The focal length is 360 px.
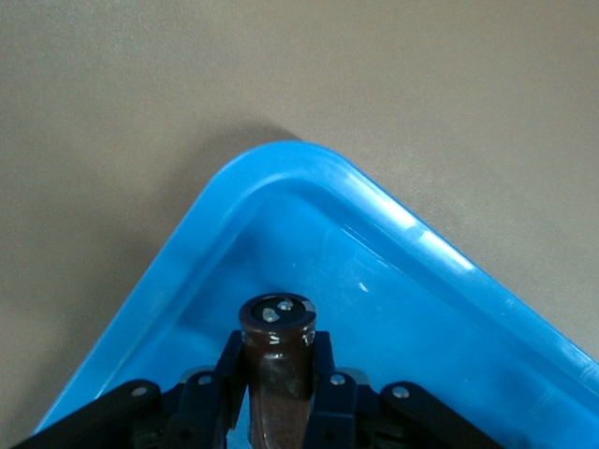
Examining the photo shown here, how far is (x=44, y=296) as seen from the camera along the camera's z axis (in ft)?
0.529

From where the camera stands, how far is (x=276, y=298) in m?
0.147

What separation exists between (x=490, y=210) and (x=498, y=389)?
10.8cm

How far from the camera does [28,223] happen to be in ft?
0.498

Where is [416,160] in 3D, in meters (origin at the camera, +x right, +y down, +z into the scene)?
(0.053, -0.031, 0.167)

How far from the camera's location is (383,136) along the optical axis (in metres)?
0.162

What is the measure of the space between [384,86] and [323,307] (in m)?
0.106

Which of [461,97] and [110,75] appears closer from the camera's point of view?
[110,75]

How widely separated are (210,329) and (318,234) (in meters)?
0.069

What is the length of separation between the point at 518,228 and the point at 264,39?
152mm

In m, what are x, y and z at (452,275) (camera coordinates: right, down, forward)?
(0.061, 0.019, 0.148)

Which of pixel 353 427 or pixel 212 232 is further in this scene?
pixel 212 232

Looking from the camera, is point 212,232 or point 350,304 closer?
point 212,232

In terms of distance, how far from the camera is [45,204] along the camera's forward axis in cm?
15.1

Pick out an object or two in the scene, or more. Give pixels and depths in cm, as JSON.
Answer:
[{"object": "electrolytic capacitor", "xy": [277, 360], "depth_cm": 13.1}]

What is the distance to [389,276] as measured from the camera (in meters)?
0.180

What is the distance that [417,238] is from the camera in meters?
0.141

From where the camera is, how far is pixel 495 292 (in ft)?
0.497
